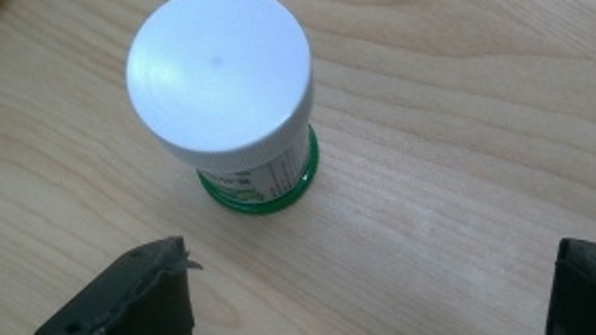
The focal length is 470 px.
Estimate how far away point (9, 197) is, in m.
0.149
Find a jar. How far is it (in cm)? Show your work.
Pixel: (227, 94)
Edge pixels: (176, 152), (304, 32)
Span in pixels = sqrt((304 - 176)**2 + (152 - 32)**2) = 175 px
Physical span ~ 3.7 cm
Depth = focal length * physical span / span in pixels = 470 * 3.7 / 175 = 9.9 cm
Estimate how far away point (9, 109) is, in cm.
15.6
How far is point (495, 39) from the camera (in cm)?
15.8
